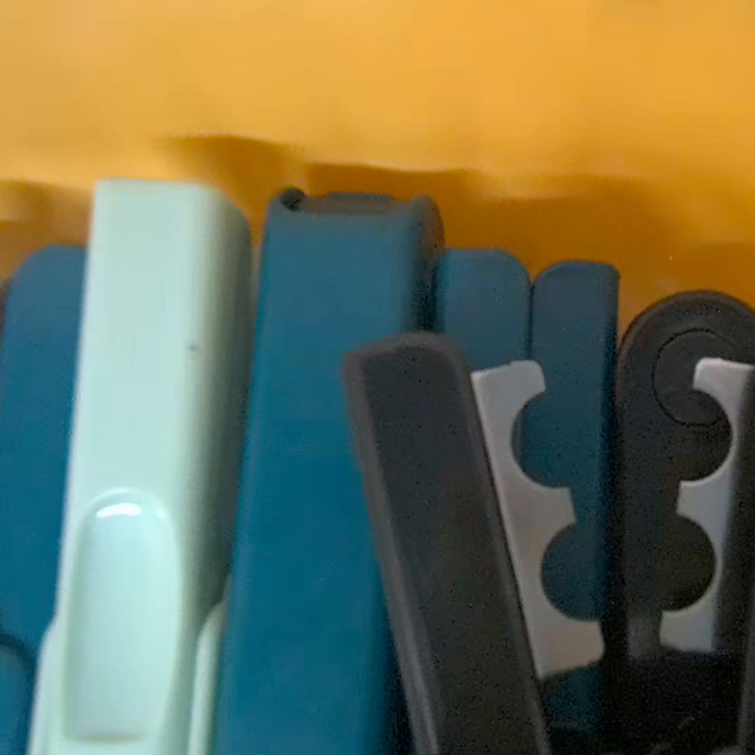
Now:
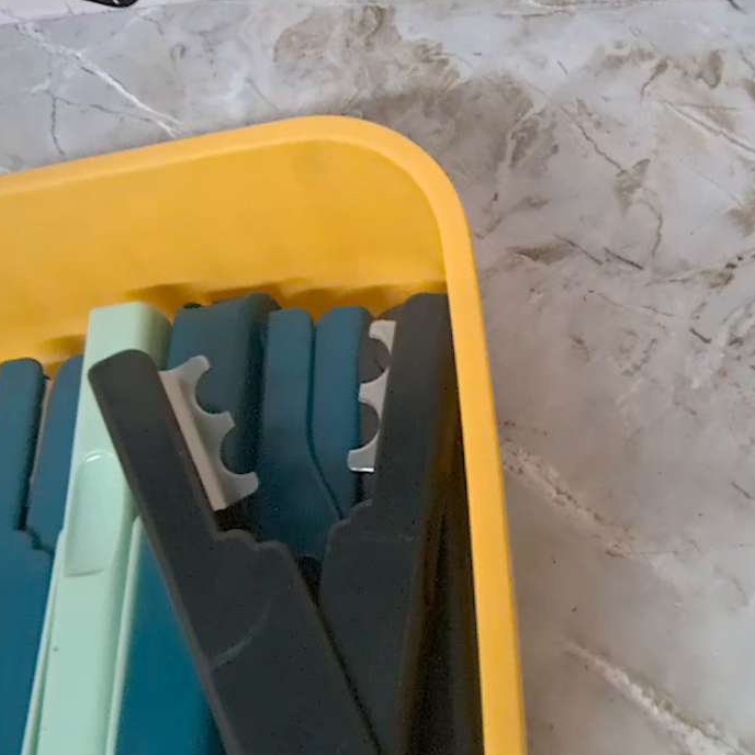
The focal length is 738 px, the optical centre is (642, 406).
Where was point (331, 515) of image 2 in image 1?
[574, 674]
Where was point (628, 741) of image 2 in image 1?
out of view
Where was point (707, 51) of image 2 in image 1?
out of view
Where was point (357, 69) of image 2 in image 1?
out of view
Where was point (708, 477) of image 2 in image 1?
out of view
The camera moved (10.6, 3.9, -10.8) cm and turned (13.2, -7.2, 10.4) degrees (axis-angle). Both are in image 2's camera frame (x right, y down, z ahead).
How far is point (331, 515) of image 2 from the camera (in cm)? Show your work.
Match in image 1: (574, 674)
Lens distortion: small, but non-square pixels can throw off triangulation
Estimated depth ≈ 21.9 cm
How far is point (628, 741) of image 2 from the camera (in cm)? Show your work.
Match in image 1: out of view, so can't triangulate
Estimated depth ≈ 22.1 cm
